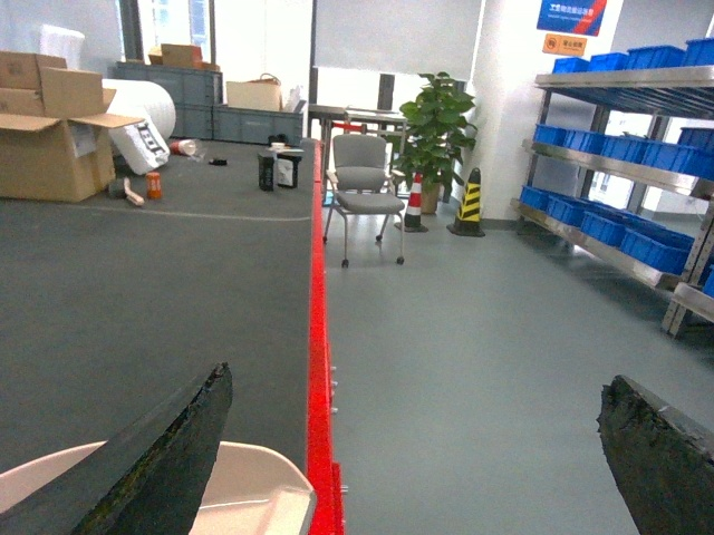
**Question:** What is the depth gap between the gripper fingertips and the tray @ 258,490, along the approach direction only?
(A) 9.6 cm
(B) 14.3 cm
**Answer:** (A)

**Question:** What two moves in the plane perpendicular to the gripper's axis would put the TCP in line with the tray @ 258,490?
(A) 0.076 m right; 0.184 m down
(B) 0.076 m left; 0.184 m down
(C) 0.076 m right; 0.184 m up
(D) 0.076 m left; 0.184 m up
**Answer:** (B)

